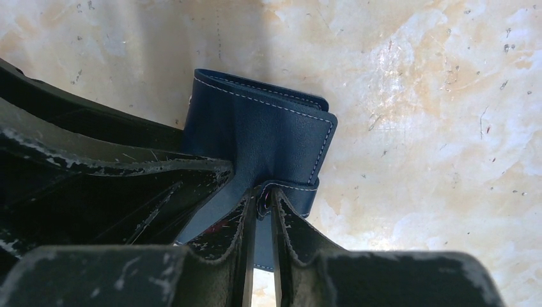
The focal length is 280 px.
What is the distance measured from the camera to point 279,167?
0.146m

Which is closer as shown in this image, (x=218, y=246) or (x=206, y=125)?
(x=218, y=246)

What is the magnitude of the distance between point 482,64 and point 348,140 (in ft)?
0.245

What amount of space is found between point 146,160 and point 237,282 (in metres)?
0.049

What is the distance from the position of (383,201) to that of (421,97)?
0.064 m

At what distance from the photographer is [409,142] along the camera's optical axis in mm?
154

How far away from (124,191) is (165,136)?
0.057 metres

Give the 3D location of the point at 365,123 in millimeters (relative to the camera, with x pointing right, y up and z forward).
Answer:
(52, 18, 152)

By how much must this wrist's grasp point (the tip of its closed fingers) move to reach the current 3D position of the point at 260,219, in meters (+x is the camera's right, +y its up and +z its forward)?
(-0.002, -0.016, 0.007)

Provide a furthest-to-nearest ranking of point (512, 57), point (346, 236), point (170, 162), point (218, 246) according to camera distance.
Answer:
point (346, 236), point (512, 57), point (170, 162), point (218, 246)

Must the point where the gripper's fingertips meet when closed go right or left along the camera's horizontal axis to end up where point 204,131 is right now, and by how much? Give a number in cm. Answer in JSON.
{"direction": "left", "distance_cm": 3.0}

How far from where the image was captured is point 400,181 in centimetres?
16.3

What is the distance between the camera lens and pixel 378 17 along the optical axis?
133mm

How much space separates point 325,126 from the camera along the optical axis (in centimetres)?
13.7

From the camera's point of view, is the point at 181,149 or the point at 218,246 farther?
the point at 181,149

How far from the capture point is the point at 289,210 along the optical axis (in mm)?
108

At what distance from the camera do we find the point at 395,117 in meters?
0.150

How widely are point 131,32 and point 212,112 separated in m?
0.064

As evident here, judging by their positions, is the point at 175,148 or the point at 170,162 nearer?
the point at 170,162

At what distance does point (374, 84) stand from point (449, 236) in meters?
0.110

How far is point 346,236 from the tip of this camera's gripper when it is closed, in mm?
70

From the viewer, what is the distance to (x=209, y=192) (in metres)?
0.137

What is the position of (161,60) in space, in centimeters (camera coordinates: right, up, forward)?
(-6.0, 5.2, 15.0)

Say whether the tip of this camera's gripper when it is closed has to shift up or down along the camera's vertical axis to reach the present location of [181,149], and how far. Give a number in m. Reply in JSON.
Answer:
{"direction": "up", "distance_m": 0.024}

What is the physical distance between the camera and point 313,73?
0.477 ft

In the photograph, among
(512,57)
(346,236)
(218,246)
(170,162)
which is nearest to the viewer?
(218,246)

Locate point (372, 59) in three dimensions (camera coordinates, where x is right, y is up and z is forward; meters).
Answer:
(0.052, 0.049, 0.140)
